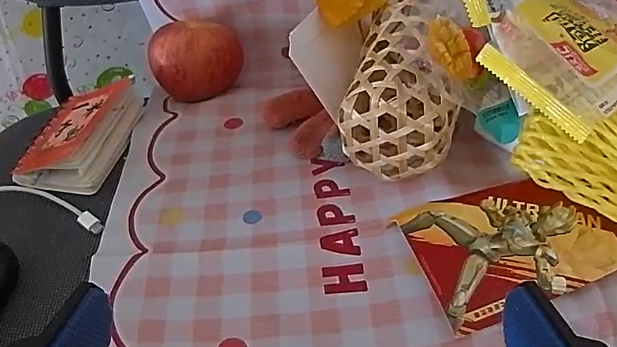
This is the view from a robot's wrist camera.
Input: How far should the jaws open to grab the red apple located at 194,58 (inches)? Use a full sentence.
Output: A grasp on the red apple located at 194,58 requires a jaw opening of about 3.1 inches.
Input: Which is closer to the camera if you compare the woven bamboo basket and the red apple located at 194,58? Use a full sentence.
Output: Of the woven bamboo basket and the red apple located at 194,58, nearest the camera position is the woven bamboo basket.
Input: Find the depth of the small book located at 82,142. [inches] Use a full sentence.
Output: The small book located at 82,142 appears at a camera distance of 13.0 inches.
Input: How far is the small book located at 82,142 from the woven bamboo basket located at 400,109 (inches)? Use a full sentence.
Output: The vector from the small book located at 82,142 to the woven bamboo basket located at 400,109 has a length of 8.7 inches.
